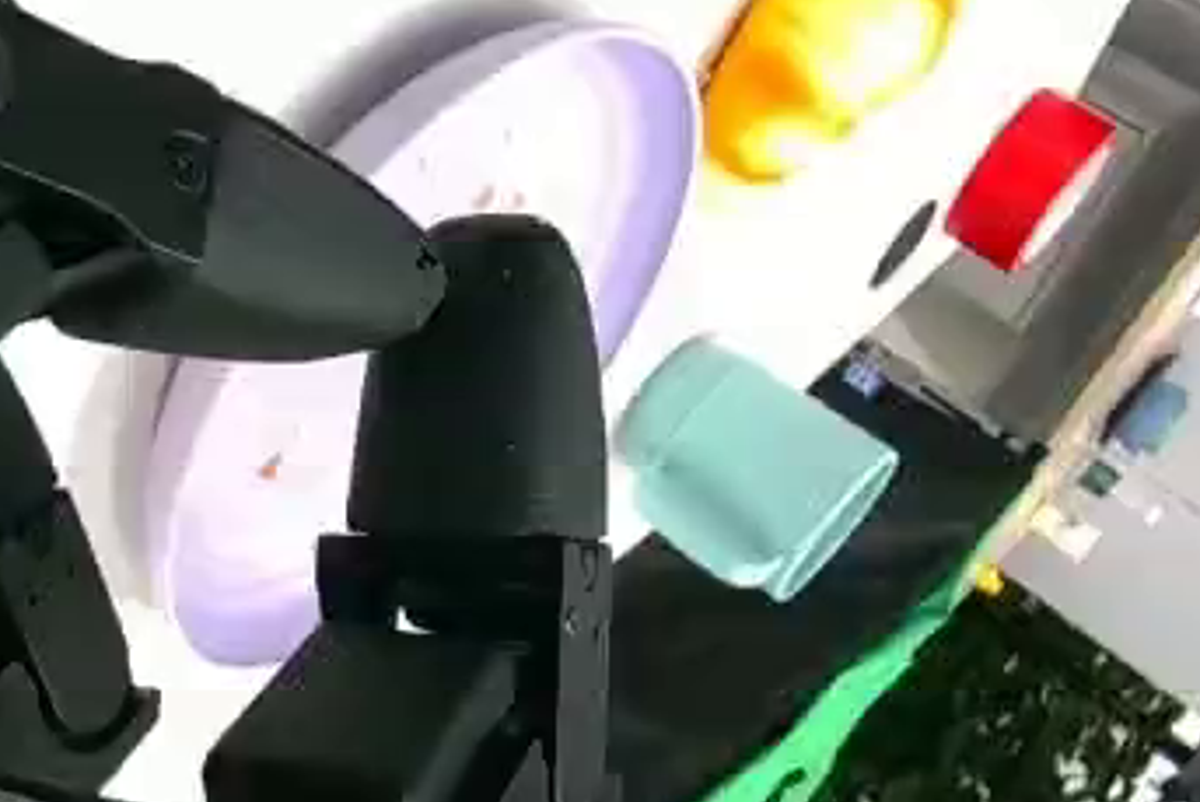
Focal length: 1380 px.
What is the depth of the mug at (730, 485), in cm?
57.3
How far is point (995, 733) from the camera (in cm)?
401.8
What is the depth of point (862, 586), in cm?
109.3
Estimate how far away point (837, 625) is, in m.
1.071
